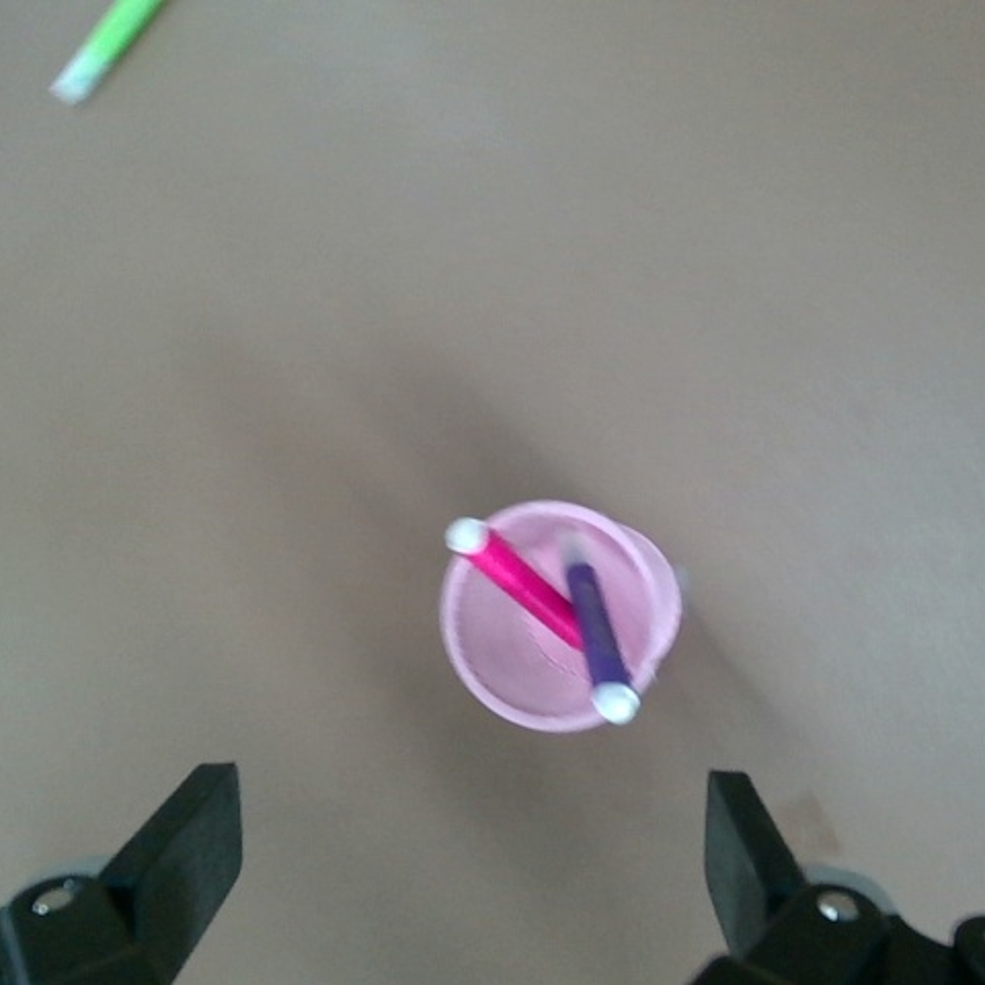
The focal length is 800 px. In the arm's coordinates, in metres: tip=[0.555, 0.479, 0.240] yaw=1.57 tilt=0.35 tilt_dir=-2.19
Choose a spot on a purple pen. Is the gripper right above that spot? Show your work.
Purple pen: pixel (616, 698)
Where the gripper would land: (599, 689)
Offset right in the picture ~ 0.006 m
Offset up in the picture ~ -0.003 m
Picture right, in the arm's axes = (cos(yaw), sin(yaw)) = (cos(1.57), sin(1.57)) = (0.001, 1.000)
Picture up, in the arm's axes = (-sin(yaw), cos(yaw)) = (-1.000, 0.001)
Move = offset right * picture right + offset up * picture up = 0.006 * (0.001, 1.000) + (-0.003) * (-1.000, 0.001) = (0.003, 0.006) m
New position = tip + move = (0.555, 0.479) + (0.003, 0.006) = (0.558, 0.485) m
Distance to move = sqrt(0.003**2 + 0.006**2) = 0.007 m
Lined up (within 0.02 m)? 0.007 < 0.02, so yes
